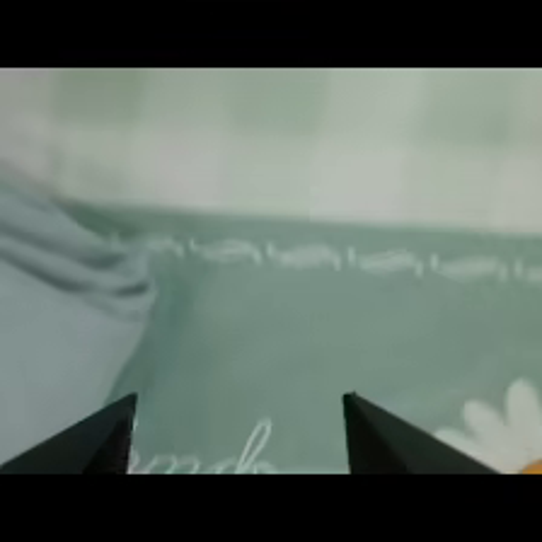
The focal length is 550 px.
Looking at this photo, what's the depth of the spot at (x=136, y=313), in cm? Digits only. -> 27.2
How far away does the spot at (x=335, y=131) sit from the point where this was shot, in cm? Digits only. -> 25.5
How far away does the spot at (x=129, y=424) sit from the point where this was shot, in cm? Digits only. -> 18.3
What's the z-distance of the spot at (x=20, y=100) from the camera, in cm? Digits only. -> 26.7
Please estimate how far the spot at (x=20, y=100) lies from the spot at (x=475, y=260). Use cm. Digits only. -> 22.6
